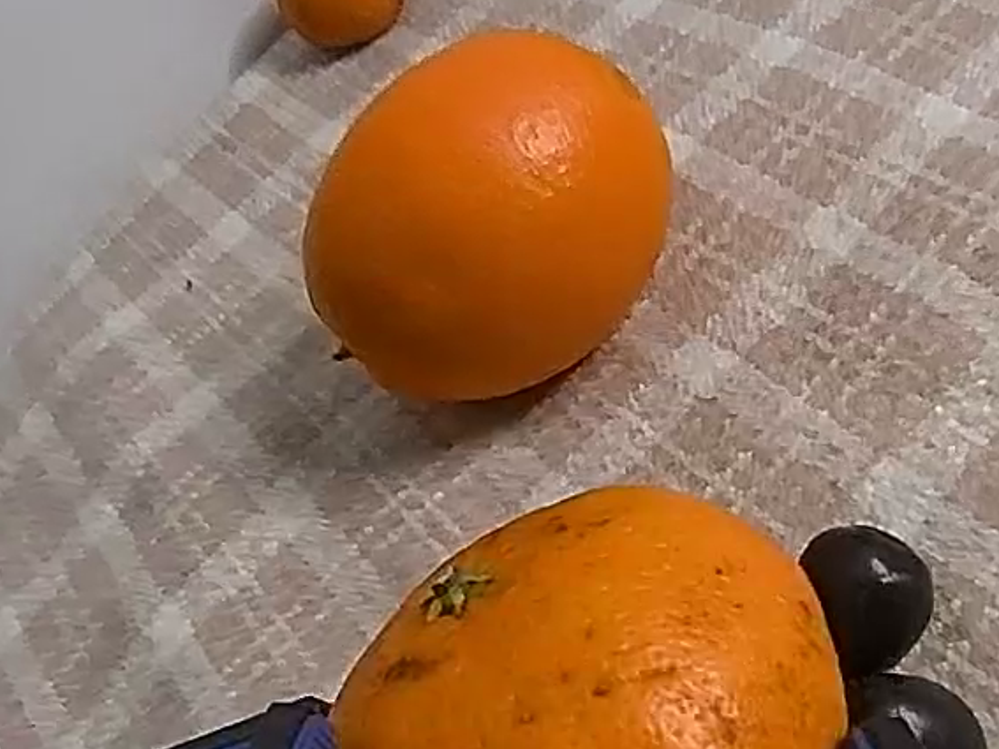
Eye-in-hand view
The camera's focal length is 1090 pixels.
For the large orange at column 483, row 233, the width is 73 mm.
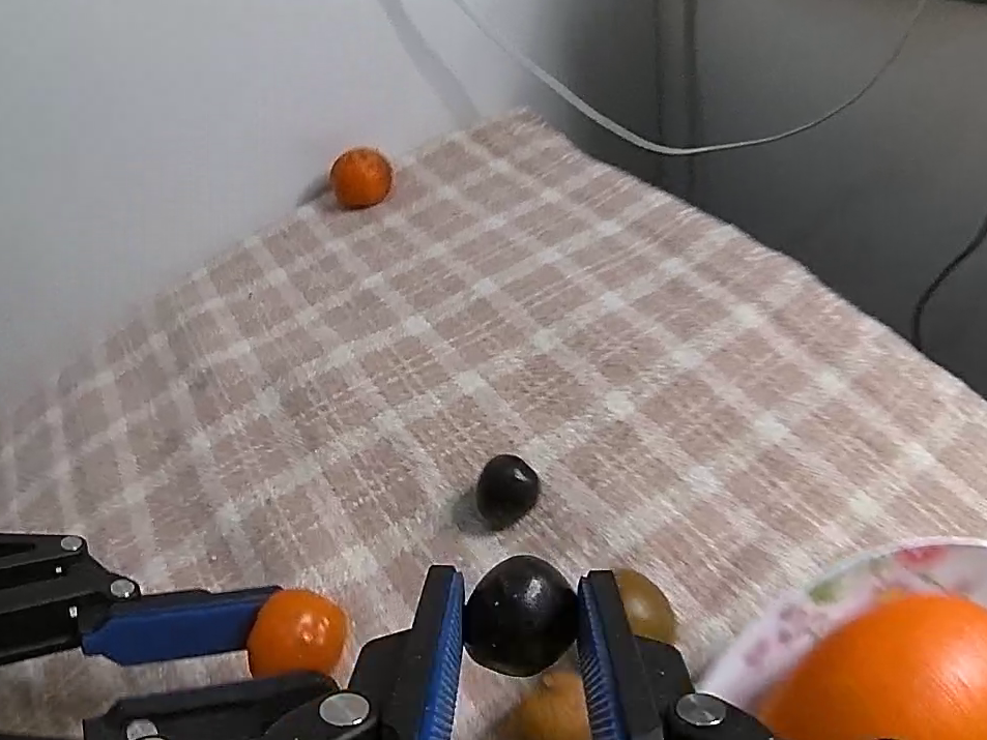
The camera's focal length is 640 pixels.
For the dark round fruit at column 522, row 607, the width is 24 mm.
